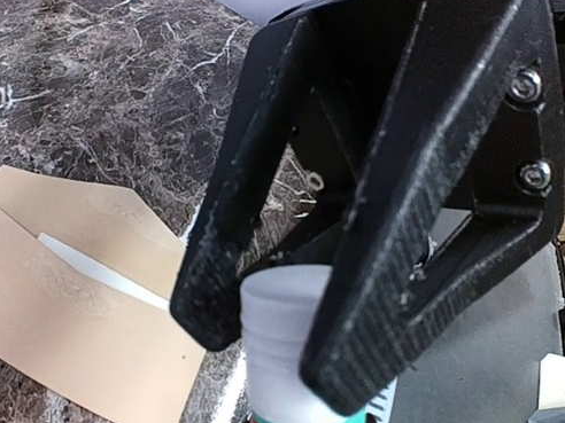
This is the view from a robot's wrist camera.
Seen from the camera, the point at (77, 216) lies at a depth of 28.0 cm.
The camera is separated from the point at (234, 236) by 8.6 cm.
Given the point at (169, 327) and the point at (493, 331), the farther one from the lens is the point at (493, 331).
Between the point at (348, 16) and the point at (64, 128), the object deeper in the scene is the point at (64, 128).
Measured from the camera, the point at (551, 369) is 46.7 cm away.
